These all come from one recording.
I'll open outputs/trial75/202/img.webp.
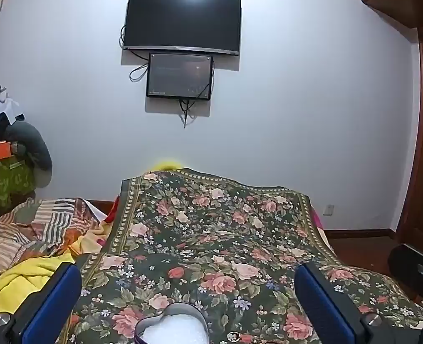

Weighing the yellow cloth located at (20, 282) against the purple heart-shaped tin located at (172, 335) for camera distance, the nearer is the purple heart-shaped tin.
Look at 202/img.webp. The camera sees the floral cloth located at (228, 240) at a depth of 0.635m.
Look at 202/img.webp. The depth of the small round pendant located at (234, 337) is 0.322m.
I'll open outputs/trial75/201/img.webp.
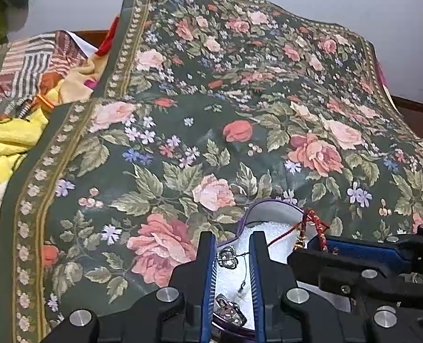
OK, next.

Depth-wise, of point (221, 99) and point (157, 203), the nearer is point (157, 203).
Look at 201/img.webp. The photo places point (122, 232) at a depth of 0.191m.
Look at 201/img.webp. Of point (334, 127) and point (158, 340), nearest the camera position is point (158, 340).
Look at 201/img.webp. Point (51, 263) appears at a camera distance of 0.173m.
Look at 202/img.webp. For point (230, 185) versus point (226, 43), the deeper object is point (226, 43).
